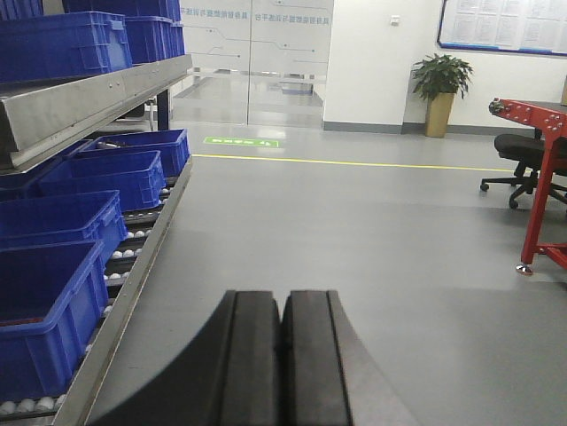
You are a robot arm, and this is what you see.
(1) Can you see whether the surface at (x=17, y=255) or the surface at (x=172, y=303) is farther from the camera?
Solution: surface at (x=172, y=303)
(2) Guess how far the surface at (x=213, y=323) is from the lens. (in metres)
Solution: 0.10
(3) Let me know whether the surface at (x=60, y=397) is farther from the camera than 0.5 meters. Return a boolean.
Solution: true
